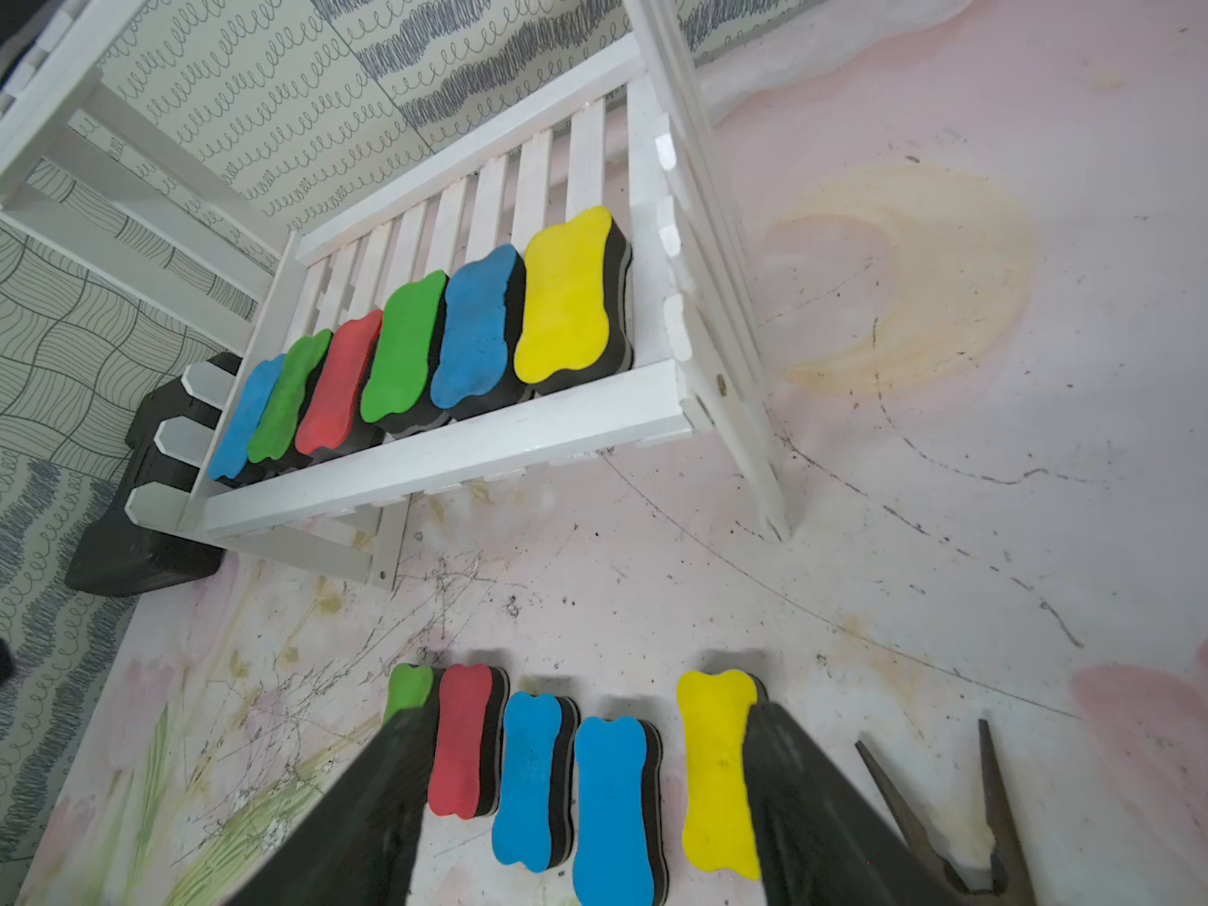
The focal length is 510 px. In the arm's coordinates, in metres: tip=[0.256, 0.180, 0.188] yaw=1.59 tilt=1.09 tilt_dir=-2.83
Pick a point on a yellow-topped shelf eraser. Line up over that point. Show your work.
Yellow-topped shelf eraser: pixel (716, 700)
Going straight down, the gripper lands at: (774, 757)
Error right in the picture ≈ -0.017 m
Error up in the picture ≈ 0.021 m
Picture right, in the arm's axes = (cos(yaw), sin(yaw)) = (cos(1.59), sin(1.59)) = (-0.019, 1.000)
Picture up, in the arm's axes = (-sin(yaw), cos(yaw)) = (-1.000, -0.019)
Move = error right * picture right + error up * picture up = -0.017 * (-0.019, 1.000) + 0.021 * (-1.000, -0.019) = (-0.021, -0.017) m
New position = tip + move = (0.256, 0.180) + (-0.021, -0.017) = (0.235, 0.163) m
Distance to move = sqrt((-0.021)^2 + (-0.017)^2) = 0.027 m
Already lined up (within 0.02 m)? 0.027 >= 0.02, so no
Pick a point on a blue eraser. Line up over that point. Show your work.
Blue eraser: pixel (530, 825)
Going straight down, the gripper lands at: (774, 757)
Error right in the picture ≈ -0.117 m
Error up in the picture ≈ -0.027 m
Picture right, in the arm's axes = (cos(yaw), sin(yaw)) = (cos(1.59), sin(1.59)) = (-0.019, 1.000)
Picture up, in the arm's axes = (-sin(yaw), cos(yaw)) = (-1.000, -0.019)
Move = error right * picture right + error up * picture up = -0.117 * (-0.019, 1.000) + (-0.027) * (-1.000, -0.019) = (0.029, -0.116) m
New position = tip + move = (0.256, 0.180) + (0.029, -0.116) = (0.285, 0.064) m
Distance to move = sqrt(0.029^2 + (-0.116)^2) = 0.120 m
Already lined up (within 0.02 m)? 0.120 >= 0.02, so no
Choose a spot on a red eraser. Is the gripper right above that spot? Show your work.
Red eraser: pixel (475, 687)
Going straight down, the gripper lands at: (774, 757)
Error right in the picture ≈ -0.157 m
Error up in the picture ≈ 0.033 m
Picture right, in the arm's axes = (cos(yaw), sin(yaw)) = (cos(1.59), sin(1.59)) = (-0.019, 1.000)
Picture up, in the arm's axes = (-sin(yaw), cos(yaw)) = (-1.000, -0.019)
Move = error right * picture right + error up * picture up = -0.157 * (-0.019, 1.000) + 0.033 * (-1.000, -0.019) = (-0.030, -0.158) m
New position = tip + move = (0.256, 0.180) + (-0.030, -0.158) = (0.226, 0.022) m
Distance to move = sqrt((-0.030)^2 + (-0.158)^2) = 0.161 m
Lined up (within 0.02 m)? 0.161 >= 0.02, so no
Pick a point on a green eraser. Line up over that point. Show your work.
Green eraser: pixel (409, 687)
Going straight down, the gripper lands at: (774, 757)
Error right in the picture ≈ -0.208 m
Error up in the picture ≈ 0.036 m
Picture right, in the arm's axes = (cos(yaw), sin(yaw)) = (cos(1.59), sin(1.59)) = (-0.019, 1.000)
Picture up, in the arm's axes = (-sin(yaw), cos(yaw)) = (-1.000, -0.019)
Move = error right * picture right + error up * picture up = -0.208 * (-0.019, 1.000) + 0.036 * (-1.000, -0.019) = (-0.032, -0.209) m
New position = tip + move = (0.256, 0.180) + (-0.032, -0.209) = (0.224, -0.029) m
Distance to move = sqrt((-0.032)^2 + (-0.209)^2) = 0.211 m
Already lined up (within 0.02 m)? 0.211 >= 0.02, so no
